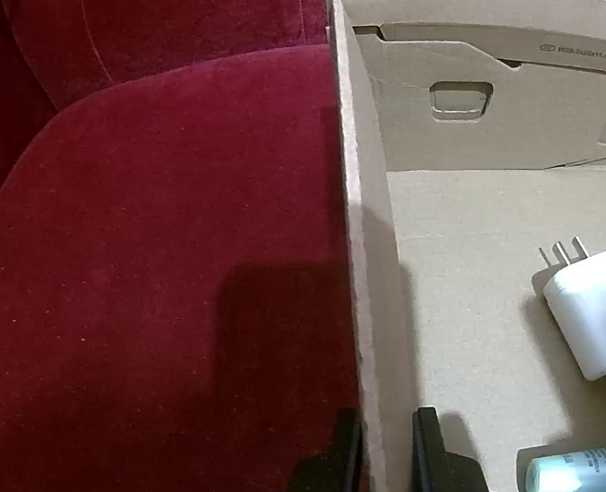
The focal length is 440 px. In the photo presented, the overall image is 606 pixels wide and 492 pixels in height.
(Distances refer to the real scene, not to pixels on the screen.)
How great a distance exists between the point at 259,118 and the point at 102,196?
0.118 meters

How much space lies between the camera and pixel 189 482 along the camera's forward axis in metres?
0.170

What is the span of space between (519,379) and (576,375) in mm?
29

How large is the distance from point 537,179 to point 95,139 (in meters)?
0.318

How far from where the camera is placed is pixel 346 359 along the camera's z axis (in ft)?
0.617

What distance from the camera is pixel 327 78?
0.306 m

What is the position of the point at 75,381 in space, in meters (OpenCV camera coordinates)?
(-0.126, 0.066, 0.206)

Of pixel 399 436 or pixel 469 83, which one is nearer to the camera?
pixel 399 436

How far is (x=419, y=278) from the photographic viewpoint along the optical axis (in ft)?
0.669

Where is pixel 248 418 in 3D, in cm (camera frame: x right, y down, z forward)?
(-2.6, 7.4, 18.2)

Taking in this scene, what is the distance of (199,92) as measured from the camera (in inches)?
12.82

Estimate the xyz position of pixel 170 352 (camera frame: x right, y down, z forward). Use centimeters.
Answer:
(-6.7, 5.0, 20.6)

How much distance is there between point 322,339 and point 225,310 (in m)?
0.052

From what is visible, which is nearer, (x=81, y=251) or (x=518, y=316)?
(x=518, y=316)

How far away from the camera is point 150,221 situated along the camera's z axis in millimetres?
255

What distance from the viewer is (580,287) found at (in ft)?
0.530

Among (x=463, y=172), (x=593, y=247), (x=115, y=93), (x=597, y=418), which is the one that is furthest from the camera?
(x=115, y=93)

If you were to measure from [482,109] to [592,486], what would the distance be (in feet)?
0.587

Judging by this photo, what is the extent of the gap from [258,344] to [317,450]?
57mm

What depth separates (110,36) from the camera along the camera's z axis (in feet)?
1.110

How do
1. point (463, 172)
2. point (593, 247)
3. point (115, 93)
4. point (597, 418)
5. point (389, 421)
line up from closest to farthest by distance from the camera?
point (389, 421), point (597, 418), point (593, 247), point (463, 172), point (115, 93)

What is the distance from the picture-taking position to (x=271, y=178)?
0.256 meters
